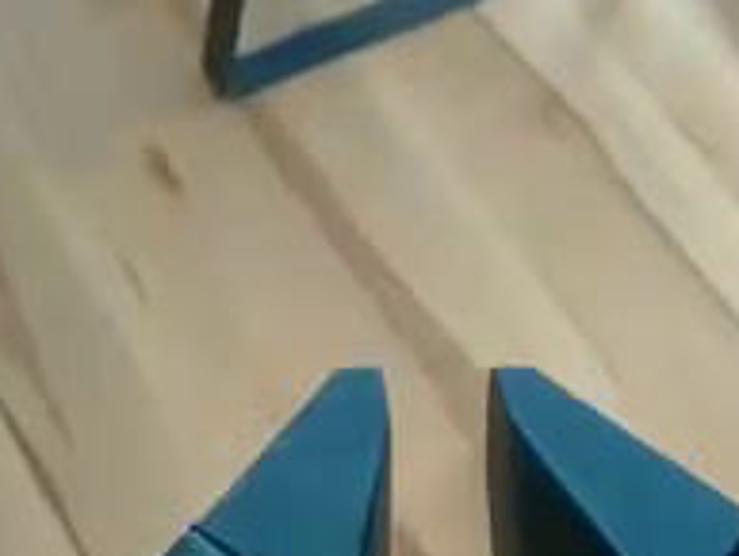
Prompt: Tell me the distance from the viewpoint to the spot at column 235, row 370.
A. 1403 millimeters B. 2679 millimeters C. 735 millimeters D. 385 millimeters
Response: D

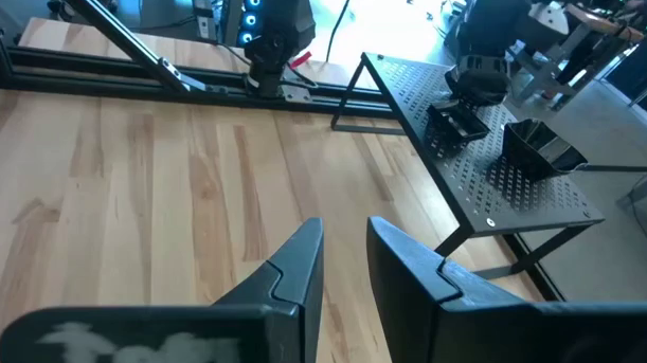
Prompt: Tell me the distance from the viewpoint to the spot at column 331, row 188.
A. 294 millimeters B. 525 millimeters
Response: B

